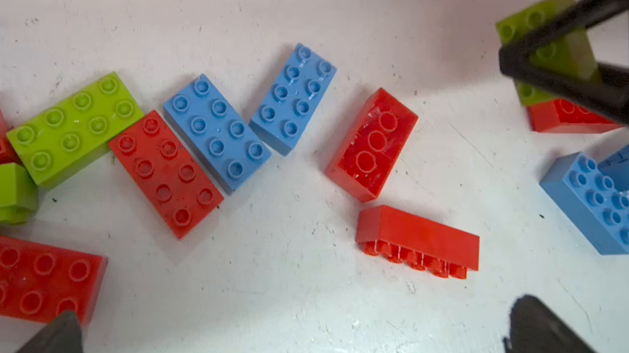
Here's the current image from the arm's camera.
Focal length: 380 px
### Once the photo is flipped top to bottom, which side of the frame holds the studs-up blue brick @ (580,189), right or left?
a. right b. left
a

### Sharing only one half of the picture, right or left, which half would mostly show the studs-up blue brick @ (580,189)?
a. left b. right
b

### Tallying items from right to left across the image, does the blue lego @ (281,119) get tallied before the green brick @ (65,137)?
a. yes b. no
a

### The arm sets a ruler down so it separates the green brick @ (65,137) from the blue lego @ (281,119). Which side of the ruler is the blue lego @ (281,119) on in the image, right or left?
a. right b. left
a

